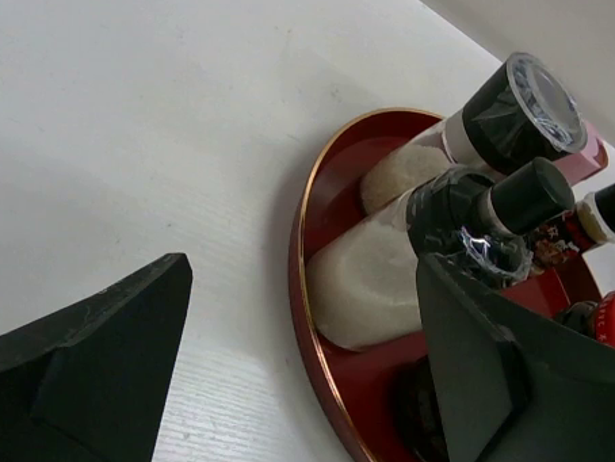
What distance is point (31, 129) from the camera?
0.254 metres

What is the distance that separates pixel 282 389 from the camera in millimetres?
270

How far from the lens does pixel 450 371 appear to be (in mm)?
113

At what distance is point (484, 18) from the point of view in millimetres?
588

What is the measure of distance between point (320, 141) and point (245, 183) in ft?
0.250

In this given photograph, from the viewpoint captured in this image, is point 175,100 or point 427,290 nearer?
point 427,290

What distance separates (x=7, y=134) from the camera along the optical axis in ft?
0.808

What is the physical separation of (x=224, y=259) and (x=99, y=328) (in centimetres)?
19.1

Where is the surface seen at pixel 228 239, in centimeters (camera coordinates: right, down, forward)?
(-4.3, 0.4, 29.0)

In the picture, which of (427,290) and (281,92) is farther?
(281,92)

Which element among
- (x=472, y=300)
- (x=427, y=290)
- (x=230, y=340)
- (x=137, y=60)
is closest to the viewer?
(x=472, y=300)

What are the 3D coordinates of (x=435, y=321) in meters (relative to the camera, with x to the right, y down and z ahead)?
(0.031, 0.022, 0.127)

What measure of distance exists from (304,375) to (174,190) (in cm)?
12.0

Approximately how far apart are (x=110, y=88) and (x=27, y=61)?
1.63 inches

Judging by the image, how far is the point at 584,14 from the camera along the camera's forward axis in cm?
56.4

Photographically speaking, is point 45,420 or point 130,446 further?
point 130,446

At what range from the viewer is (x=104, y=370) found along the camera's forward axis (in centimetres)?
9.5

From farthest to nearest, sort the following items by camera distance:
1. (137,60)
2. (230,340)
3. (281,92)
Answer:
(281,92)
(137,60)
(230,340)

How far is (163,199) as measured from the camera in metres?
0.278

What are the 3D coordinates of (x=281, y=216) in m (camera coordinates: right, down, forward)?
(-0.016, -0.009, 0.318)

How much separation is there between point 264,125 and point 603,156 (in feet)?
0.737

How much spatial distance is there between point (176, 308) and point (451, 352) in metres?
0.070

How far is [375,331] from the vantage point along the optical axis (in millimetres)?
273
